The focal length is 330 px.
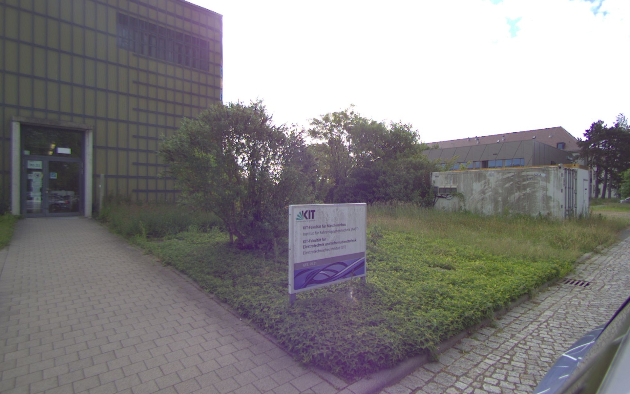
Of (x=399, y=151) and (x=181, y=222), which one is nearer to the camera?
(x=181, y=222)

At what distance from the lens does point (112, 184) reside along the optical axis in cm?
1412

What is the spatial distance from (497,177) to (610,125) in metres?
81.7

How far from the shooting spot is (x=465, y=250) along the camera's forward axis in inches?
301

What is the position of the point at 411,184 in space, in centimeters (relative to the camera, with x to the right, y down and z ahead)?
(560, -48, 1806)

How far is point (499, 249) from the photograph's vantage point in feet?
24.8

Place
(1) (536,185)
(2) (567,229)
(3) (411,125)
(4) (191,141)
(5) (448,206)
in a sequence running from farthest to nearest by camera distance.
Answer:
(3) (411,125) > (5) (448,206) > (1) (536,185) > (2) (567,229) > (4) (191,141)

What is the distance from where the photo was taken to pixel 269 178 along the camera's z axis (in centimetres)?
651

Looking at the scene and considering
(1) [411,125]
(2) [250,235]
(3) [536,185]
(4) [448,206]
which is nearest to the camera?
(2) [250,235]

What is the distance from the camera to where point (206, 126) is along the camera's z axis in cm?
580

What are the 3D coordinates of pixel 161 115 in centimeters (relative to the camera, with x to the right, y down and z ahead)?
(-706, -355, 1540)

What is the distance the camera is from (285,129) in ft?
24.2

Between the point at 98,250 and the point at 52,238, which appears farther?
the point at 52,238

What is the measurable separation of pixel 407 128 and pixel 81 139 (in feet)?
66.0

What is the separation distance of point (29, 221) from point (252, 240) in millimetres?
9791

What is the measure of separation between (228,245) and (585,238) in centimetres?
946

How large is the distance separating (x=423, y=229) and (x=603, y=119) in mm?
89024

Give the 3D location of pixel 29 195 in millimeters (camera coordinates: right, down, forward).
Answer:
(-10756, 99, 12434)

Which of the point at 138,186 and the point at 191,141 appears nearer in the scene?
the point at 191,141

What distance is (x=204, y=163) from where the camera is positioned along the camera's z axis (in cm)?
620

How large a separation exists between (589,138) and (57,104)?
9681 centimetres

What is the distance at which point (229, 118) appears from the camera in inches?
235

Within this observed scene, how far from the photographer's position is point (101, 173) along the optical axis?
45.4ft
